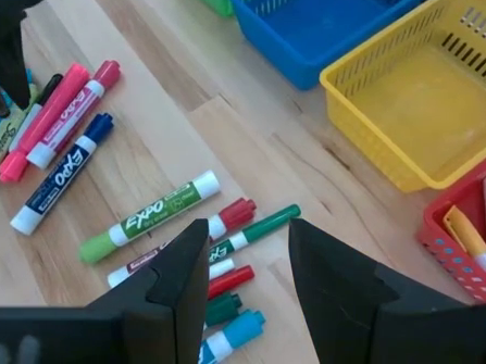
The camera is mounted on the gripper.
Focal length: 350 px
(1) If a robot asked for the rightmost of the pink marker at (107, 76) and the green marker at (200, 188) picked the pink marker at (107, 76), did it make a mistake?
Solution: yes
(2) Does a tool sliding straight from the green marker at (200, 188) to the blue marker at (53, 186) move toward the image's right edge?
Solution: no
(3) After rotating the photo 90 degrees clockwise, is the blue cap at (244, 329) lower or higher than the blue marker at (53, 186)?
Solution: lower
(4) If the photo were mistakenly rotated 180 degrees and then flipped left-to-right, which side of centre would the pink marker at (107, 76) be on, left or right?
Solution: left
